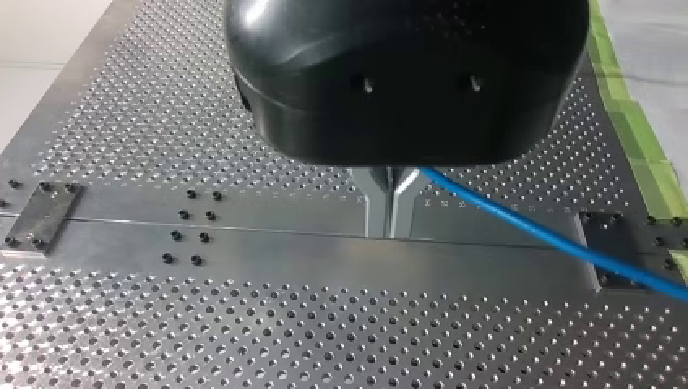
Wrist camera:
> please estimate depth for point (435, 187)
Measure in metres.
About 0.592 metres.
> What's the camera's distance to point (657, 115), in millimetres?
682 millimetres or so.
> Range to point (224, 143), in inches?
I'd say 25.0 inches.
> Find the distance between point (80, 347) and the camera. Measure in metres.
Somewhere near 0.459 metres.
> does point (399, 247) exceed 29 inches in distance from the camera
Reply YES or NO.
NO
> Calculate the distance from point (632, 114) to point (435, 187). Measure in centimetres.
Best guess: 31.7 centimetres.
